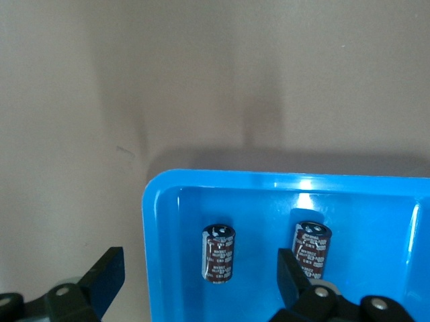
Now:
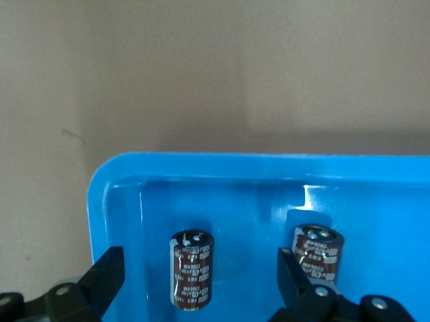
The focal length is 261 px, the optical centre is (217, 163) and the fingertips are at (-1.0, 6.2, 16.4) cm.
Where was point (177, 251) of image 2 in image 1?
[208, 240]
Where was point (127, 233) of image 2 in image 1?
[169, 225]
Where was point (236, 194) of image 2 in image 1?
[252, 198]
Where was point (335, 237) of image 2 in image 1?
[325, 231]
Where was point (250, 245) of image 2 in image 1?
[263, 236]
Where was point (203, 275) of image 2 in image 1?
[227, 257]
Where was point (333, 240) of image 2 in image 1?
[323, 233]
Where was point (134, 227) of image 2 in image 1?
[173, 221]
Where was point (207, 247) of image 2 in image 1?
[231, 238]
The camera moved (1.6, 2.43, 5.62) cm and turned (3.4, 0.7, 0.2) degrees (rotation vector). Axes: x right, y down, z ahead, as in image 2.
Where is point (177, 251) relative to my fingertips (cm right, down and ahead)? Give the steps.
Same point in image 1: (208, 240)
Lens distortion: small
Without the rotation = (208, 240) rotated by (-3.4, -0.7, -0.2) degrees = (205, 257)
Parallax in x = 205 - 177 = 28 px
Pixels from centre = 205 - 217 = -12 px
Depth = (focal length * move right - pixels from centre * move ahead) / parallax = (261 * 1.6 - (-12) * 5.62) / 28 = (417.6 - (-67.44)) / 28 = 485.04 / 28 = 17.3 cm
Right of the camera = (x - centre x) * depth / focal length = (177 - 217) * 17.3 / 261 = -2.7 cm
Down from the camera = (y - centre y) * depth / focal length = (251 - 163) * 17.3 / 261 = 5.8 cm
Offset = (right, down, depth) - fingertips = (-2.7, 5.8, 17.3) - (-1.0, 6.2, 16.4) = (-1.7, -0.4, 0.9) cm
Would closing now pinch that exact spot? maybe
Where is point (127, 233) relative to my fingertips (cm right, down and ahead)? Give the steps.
Same point in image 1: (169, 225)
Lens distortion: small
Without the rotation = (169, 225) rotated by (-3.4, -0.7, -0.2) degrees = (165, 242)
Parallax in x = 165 - 127 = 38 px
Pixels from centre = 165 - 217 = -52 px
Depth = (focal length * move right - pixels from centre * move ahead) / parallax = (261 * 1.6 - (-52) * 5.62) / 38 = (417.6 - (-292.24)) / 38 = 709.84 / 38 = 18.7 cm
Right of the camera = (x - centre x) * depth / focal length = (127 - 217) * 18.7 / 261 = -6.4 cm
Down from the camera = (y - centre y) * depth / focal length = (233 - 163) * 18.7 / 261 = 5.0 cm
Offset = (right, down, depth) - fingertips = (-6.4, 5.0, 18.7) - (-1.0, 6.2, 16.4) = (-5.4, -1.2, 2.3) cm
Would closing now pinch that exact spot? no
